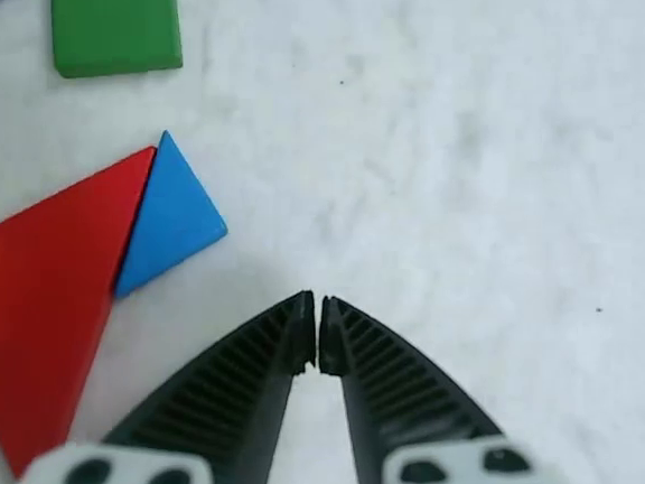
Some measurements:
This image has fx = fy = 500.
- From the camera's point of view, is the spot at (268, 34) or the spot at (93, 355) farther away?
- the spot at (268, 34)
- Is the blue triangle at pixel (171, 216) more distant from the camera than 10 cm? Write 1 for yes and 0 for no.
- 1
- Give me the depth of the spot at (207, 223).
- 19.1 cm
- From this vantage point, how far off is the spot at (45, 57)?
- 21.0 cm
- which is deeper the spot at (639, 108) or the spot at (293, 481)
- the spot at (639, 108)
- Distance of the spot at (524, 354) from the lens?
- 21.0 cm
